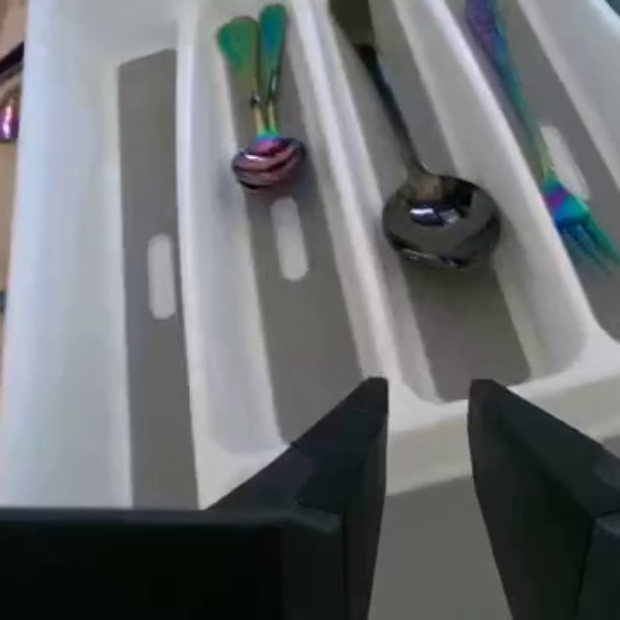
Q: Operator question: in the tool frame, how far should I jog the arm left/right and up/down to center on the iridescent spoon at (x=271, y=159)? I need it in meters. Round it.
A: Shift 0.06 m left and 0.04 m up.
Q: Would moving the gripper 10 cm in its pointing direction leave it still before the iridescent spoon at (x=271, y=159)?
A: Yes
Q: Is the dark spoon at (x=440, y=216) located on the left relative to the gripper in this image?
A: No
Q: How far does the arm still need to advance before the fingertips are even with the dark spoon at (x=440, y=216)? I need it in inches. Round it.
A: Looks like 5 in.
